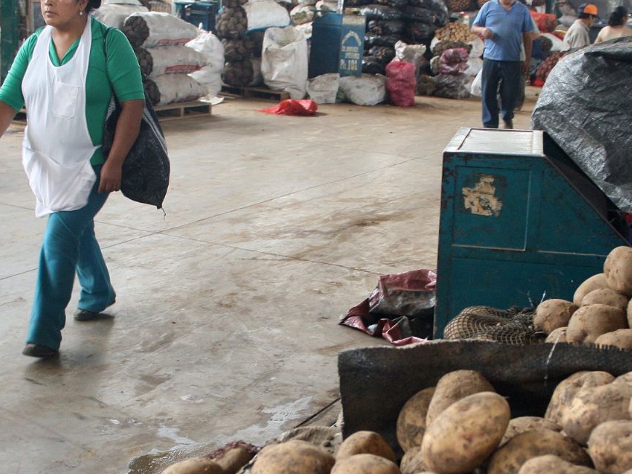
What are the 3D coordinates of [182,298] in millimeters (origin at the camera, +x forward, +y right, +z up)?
(5275, -686, -318)

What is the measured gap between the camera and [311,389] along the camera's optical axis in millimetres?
4183

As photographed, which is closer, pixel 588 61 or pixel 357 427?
pixel 357 427

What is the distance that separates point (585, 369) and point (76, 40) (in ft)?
9.08

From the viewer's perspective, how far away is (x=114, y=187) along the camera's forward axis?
14.5ft

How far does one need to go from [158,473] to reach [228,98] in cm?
1093

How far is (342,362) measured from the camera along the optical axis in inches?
93.1

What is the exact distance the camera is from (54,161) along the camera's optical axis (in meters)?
4.28

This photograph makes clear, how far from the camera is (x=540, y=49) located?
1994 centimetres

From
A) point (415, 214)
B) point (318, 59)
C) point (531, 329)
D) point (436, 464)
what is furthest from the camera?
point (318, 59)

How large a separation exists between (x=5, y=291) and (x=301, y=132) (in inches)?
250

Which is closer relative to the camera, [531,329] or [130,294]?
[531,329]

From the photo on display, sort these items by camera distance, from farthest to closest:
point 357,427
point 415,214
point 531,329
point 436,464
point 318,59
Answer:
1. point 318,59
2. point 415,214
3. point 531,329
4. point 357,427
5. point 436,464

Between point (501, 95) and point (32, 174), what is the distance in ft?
23.0

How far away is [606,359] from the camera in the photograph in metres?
2.31

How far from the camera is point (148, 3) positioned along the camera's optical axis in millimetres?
13915

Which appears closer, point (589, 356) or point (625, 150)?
point (589, 356)

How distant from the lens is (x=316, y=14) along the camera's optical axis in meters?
14.9

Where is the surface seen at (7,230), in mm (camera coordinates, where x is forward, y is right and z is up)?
(6409, -1920, 36)

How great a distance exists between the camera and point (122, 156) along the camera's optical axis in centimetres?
438

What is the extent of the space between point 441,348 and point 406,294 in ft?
8.44

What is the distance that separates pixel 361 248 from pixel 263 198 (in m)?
1.57

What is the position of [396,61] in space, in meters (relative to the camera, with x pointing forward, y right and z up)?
(14.60, 1.14, 2.48)
